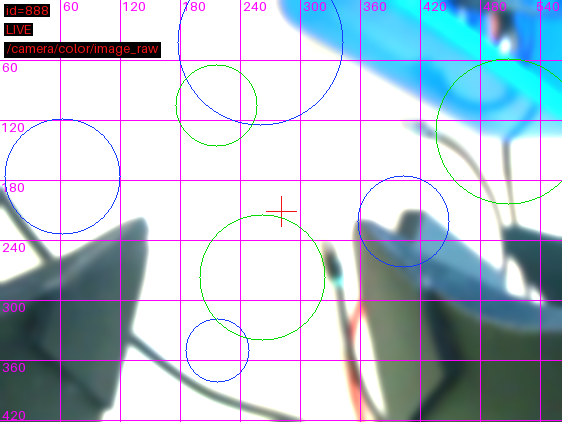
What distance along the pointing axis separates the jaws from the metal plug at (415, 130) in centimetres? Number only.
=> 21.4
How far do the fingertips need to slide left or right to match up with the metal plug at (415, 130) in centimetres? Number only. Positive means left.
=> -14.3
